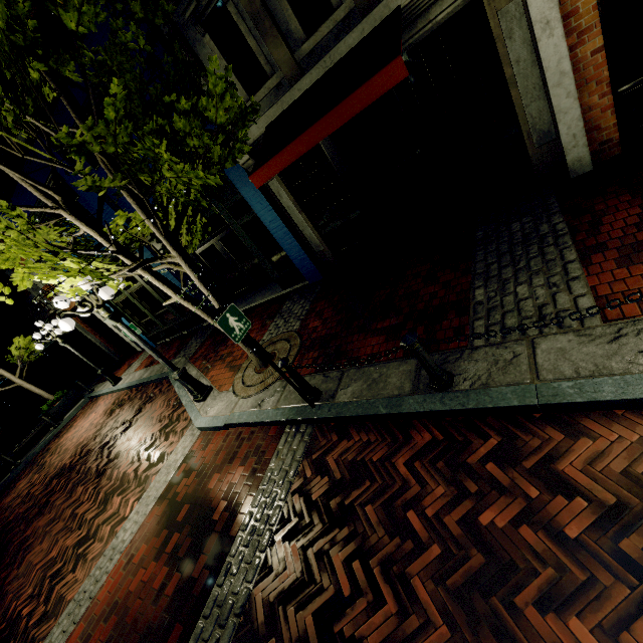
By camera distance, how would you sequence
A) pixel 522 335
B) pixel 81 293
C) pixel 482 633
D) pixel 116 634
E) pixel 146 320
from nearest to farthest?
1. pixel 482 633
2. pixel 522 335
3. pixel 116 634
4. pixel 81 293
5. pixel 146 320

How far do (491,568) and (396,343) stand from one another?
2.87 m

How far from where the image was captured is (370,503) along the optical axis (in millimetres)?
3369

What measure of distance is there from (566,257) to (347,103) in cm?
357

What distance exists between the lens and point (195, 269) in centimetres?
561

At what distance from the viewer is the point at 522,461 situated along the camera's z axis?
2.83m

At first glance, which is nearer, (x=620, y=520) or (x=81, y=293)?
(x=620, y=520)

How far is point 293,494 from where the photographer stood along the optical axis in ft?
13.3

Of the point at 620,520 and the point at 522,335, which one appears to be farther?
the point at 522,335

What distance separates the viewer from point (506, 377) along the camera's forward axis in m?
3.36

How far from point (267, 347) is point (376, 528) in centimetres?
484

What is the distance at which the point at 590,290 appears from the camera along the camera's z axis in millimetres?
3535

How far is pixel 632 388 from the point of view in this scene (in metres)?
2.62

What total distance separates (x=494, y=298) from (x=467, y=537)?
9.43 ft

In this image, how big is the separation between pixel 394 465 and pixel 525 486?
4.12 ft

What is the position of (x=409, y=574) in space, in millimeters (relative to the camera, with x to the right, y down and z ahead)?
(741, 2131, 2711)

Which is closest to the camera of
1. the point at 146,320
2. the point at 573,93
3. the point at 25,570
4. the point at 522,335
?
the point at 522,335

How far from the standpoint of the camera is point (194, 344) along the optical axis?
36.9 ft

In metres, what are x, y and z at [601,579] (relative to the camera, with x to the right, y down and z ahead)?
(1.81, 1.67, 2.08)

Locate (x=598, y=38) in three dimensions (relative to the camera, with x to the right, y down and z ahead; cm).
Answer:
(376, -384, 437)

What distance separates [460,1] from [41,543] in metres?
12.8

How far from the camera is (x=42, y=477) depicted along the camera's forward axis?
1060cm

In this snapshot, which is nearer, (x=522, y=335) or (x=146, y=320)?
(x=522, y=335)
